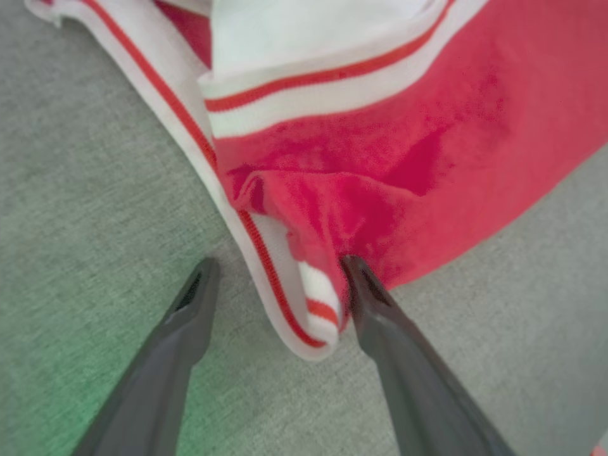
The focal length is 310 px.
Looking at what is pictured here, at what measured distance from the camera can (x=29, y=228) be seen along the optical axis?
3.72 inches

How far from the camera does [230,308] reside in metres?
0.109

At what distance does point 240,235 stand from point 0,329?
83mm

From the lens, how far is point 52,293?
0.314 feet

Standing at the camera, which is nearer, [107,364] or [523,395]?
[107,364]

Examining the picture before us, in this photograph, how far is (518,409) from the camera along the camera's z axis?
0.491 ft

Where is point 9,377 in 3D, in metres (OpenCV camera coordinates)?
(-0.095, 0.049, 0.093)

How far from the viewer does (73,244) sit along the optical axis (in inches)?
3.84

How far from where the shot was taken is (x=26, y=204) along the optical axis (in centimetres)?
9.4

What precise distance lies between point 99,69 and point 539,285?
20.4 centimetres

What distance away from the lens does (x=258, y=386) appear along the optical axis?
11.2cm

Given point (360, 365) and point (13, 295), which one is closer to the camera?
point (13, 295)

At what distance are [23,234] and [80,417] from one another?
6.3cm

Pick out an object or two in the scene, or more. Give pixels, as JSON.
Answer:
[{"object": "garment", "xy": [385, 158]}]

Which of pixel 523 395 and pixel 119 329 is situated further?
pixel 523 395

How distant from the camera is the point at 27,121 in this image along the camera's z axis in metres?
0.095

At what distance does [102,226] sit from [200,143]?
4.3 cm

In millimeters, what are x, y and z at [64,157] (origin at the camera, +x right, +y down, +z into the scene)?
(-80, -24, 97)
